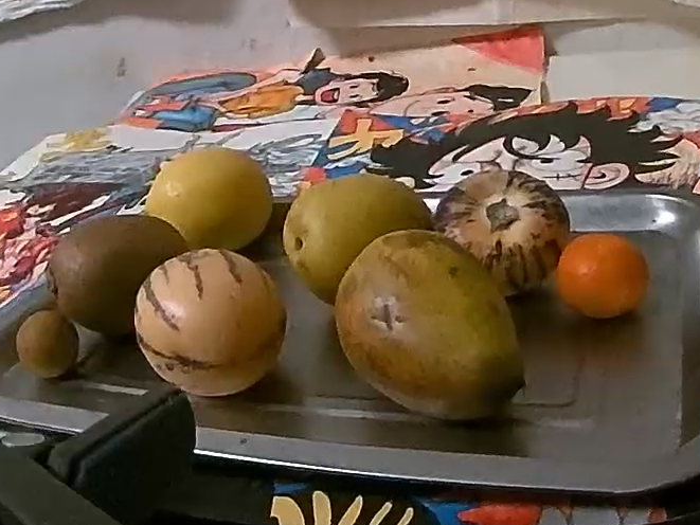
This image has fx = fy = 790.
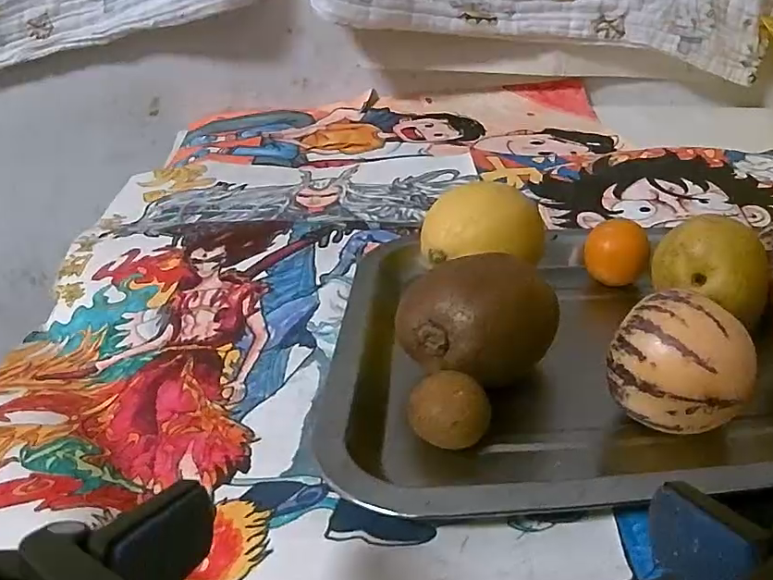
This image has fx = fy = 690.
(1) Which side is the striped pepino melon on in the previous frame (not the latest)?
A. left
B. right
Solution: A. left
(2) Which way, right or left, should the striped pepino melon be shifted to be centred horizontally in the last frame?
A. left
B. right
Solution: A. left
